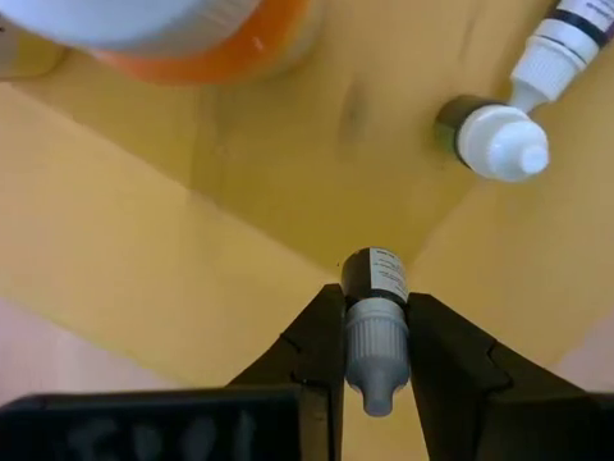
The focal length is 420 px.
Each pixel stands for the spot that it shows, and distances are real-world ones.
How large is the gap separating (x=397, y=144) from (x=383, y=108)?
0.012m

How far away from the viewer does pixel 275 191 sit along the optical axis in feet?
0.457

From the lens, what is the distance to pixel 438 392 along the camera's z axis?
0.241 feet

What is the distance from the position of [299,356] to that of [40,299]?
0.132 metres

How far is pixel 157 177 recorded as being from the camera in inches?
5.50

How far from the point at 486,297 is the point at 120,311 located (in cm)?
13.7

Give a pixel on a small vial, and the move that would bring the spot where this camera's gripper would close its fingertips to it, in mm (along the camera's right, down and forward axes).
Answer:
(375, 319), offset (-5, -1, -19)

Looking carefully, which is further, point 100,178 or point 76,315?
point 76,315

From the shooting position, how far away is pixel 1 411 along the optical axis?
0.038m

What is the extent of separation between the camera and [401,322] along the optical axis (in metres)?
0.090

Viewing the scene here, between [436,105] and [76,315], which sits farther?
[76,315]

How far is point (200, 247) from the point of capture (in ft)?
0.486

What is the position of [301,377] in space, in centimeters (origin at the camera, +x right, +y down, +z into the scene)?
(-0.1, 2.2, 6.1)

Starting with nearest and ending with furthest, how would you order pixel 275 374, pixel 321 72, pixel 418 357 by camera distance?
pixel 275 374, pixel 418 357, pixel 321 72

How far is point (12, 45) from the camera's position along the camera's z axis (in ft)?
0.336

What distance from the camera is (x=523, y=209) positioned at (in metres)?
0.137

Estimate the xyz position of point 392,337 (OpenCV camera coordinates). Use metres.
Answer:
(0.018, 0.023, 0.086)

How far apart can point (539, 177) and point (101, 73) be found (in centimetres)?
14.2
